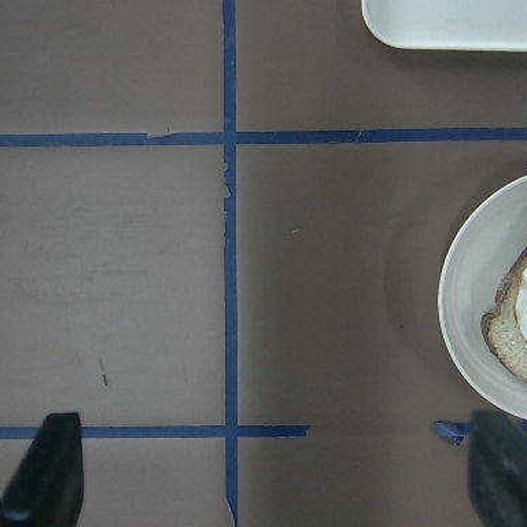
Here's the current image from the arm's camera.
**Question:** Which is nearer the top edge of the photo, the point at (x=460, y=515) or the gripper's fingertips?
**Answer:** the gripper's fingertips

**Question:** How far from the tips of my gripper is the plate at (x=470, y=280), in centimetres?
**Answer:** roughly 38.2 centimetres

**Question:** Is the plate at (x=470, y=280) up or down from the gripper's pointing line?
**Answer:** down

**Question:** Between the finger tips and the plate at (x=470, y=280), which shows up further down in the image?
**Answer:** the finger tips

